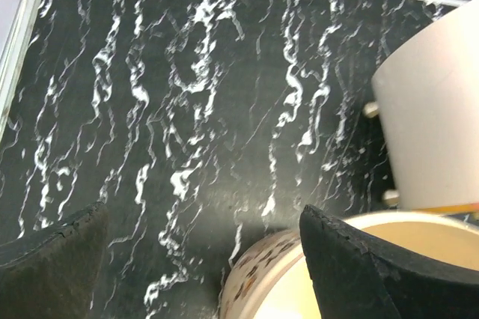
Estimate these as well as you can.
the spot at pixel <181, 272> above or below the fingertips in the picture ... below
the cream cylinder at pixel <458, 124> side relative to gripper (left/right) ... right
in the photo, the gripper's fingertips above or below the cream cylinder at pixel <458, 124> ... below
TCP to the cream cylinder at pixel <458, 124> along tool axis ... 0.123 metres
